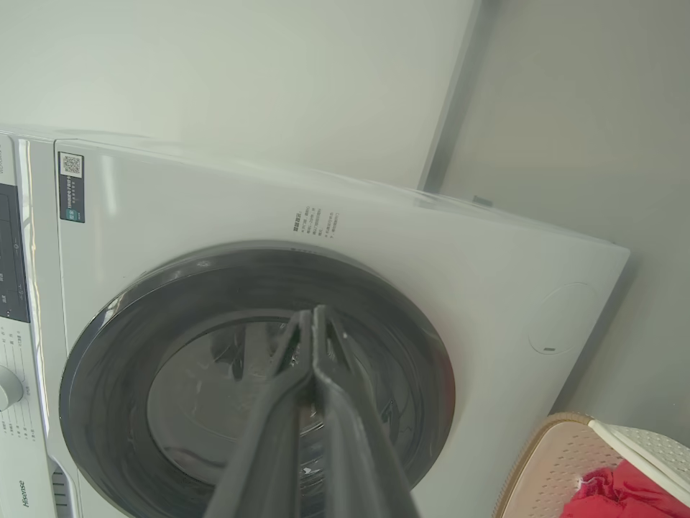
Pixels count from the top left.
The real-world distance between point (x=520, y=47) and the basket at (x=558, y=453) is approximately 79.5 cm.
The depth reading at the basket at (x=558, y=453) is 46.4 cm.
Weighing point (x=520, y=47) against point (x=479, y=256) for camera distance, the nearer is point (x=479, y=256).
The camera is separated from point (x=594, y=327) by 57.5 cm.
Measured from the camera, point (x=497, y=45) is 89.2 cm away.
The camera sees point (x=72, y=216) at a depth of 32.3 cm.
